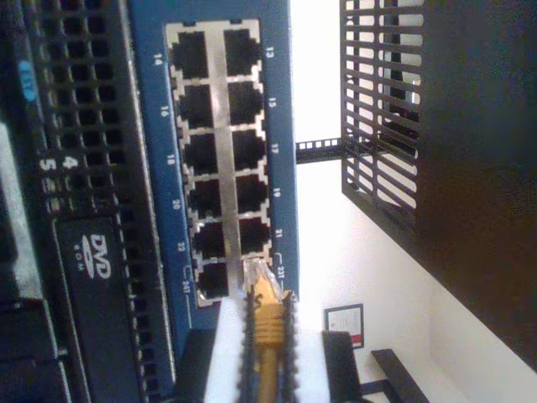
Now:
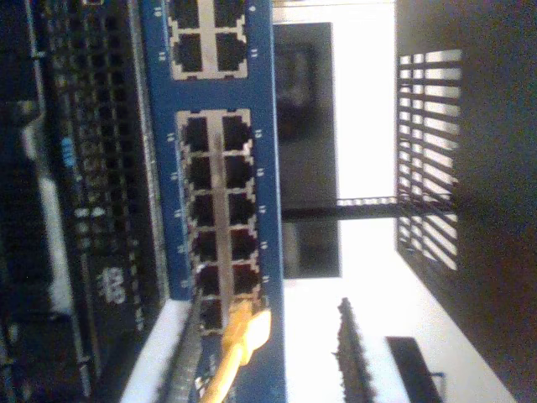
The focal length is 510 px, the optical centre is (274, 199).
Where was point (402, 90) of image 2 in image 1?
[347, 23]
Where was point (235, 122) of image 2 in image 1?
[240, 38]
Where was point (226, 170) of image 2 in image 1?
[230, 102]
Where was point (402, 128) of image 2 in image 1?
[348, 63]
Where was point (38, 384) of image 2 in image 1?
[5, 387]
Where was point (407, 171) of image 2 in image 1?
[353, 109]
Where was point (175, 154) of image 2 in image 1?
[165, 82]
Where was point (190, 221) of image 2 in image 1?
[185, 168]
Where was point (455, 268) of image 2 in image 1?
[415, 205]
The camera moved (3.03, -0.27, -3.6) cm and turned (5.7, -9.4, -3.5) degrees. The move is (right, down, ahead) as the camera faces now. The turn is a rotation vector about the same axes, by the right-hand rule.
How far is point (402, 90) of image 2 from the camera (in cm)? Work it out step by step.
In image 1: (347, 23)
Lens distortion: small
With the camera's turn undone = (347, 23) rotated by (-5.7, 9.4, 3.5) degrees = (441, 80)
Disparity in x = 441 - 402 = 39 px
Pixels from centre = 441 - 274 = 167 px
Depth = (focal length * move right - pixels from centre * move ahead) / disparity = (510 * 3.03 - 167 * (-3.6)) / 39 = (1545.3 - (-601.2)) / 39 = 2146.5 / 39 = 55.0 cm
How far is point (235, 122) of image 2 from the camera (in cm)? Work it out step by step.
In image 1: (240, 38)
Lens distortion: small
With the camera's turn undone = (240, 38) rotated by (-5.7, 9.4, 3.5) degrees = (332, 93)
Disparity in x = 332 - 235 = 97 px
Pixels from centre = 332 - 274 = 58 px
Depth = (focal length * move right - pixels from centre * move ahead) / disparity = (510 * 3.03 - 58 * (-3.6)) / 97 = (1545.3 - (-208.8)) / 97 = 1754.1 / 97 = 18.1 cm
